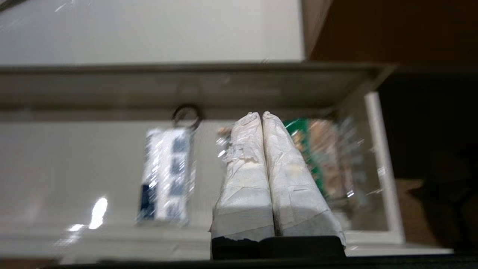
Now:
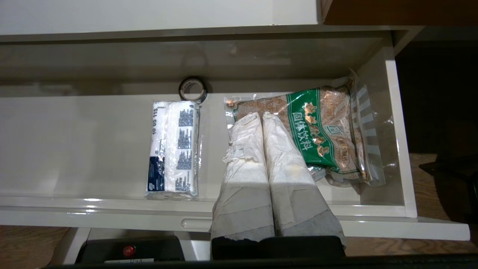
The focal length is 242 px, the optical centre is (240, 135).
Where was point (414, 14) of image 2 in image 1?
[388, 53]
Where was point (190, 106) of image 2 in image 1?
[184, 133]
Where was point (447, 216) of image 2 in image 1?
[436, 243]
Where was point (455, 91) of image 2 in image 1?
[434, 120]
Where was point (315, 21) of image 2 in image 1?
[300, 59]
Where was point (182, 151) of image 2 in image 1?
[175, 177]
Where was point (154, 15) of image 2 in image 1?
[152, 49]
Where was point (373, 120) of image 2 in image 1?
[359, 148]
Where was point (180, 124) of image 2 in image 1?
[174, 151]
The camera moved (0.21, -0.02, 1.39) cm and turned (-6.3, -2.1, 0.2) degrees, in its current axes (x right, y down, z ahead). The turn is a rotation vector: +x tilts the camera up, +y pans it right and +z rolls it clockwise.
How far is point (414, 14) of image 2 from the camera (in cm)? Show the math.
Same point in image 1: (388, 53)
Lens distortion: small
Corrected for the turn = (388, 53) rotated by (6.3, 2.1, -0.2) degrees = (407, 19)
Parallax in x = 407 - 414 = -7 px, too small to triangulate
Depth ≈ 30.0 cm
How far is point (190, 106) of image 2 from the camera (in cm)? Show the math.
Same point in image 1: (184, 133)
Lens distortion: small
Corrected for the turn = (184, 133) rotated by (6.3, 2.1, -0.2) degrees = (193, 107)
Parallax in x = 193 - 190 = 3 px, too small to triangulate
Depth ≈ 48.5 cm
